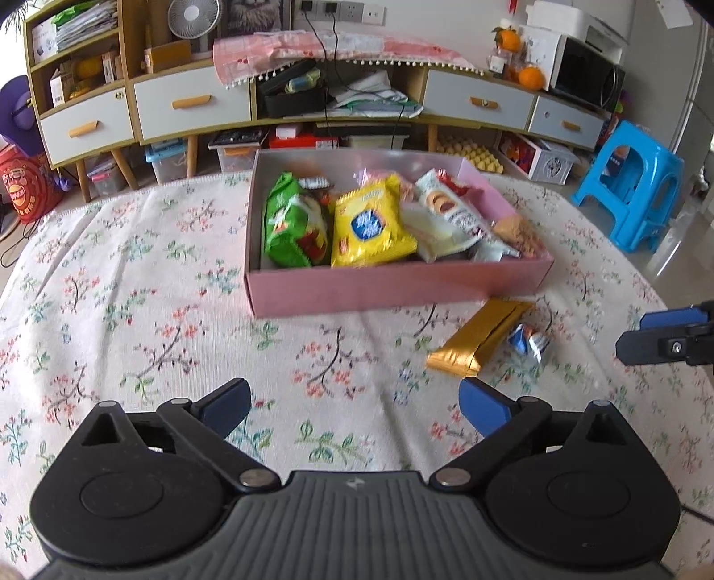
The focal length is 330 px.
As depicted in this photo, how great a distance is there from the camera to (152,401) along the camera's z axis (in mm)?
181

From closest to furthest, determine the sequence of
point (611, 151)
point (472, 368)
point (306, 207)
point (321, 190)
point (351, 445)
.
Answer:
1. point (351, 445)
2. point (472, 368)
3. point (306, 207)
4. point (321, 190)
5. point (611, 151)

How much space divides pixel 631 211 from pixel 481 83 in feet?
2.383

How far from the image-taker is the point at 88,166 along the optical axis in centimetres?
82.0

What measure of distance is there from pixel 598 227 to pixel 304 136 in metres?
1.166

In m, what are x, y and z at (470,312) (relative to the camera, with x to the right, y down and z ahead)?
(0.095, 0.007, 0.260)

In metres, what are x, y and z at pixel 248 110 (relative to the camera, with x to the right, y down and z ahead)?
(-0.317, -0.581, 0.844)

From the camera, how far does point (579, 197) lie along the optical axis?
1.126 meters

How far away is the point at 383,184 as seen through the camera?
0.254m

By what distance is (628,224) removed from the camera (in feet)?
2.976

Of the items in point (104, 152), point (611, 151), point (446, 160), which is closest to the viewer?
point (446, 160)

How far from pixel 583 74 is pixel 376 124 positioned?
907 millimetres

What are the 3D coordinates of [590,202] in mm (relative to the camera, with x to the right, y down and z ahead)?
(1028, -438, 1128)

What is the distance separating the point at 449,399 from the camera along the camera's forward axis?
0.207m

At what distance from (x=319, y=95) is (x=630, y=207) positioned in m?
1.167

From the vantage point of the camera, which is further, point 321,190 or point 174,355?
point 321,190

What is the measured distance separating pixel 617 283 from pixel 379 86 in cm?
93.7

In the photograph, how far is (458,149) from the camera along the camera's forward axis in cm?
120.6

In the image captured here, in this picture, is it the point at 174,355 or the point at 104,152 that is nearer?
the point at 174,355

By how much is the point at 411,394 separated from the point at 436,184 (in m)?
0.216

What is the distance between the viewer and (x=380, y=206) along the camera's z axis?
235 mm

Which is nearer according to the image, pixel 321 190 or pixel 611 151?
pixel 321 190

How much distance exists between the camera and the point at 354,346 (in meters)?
0.226
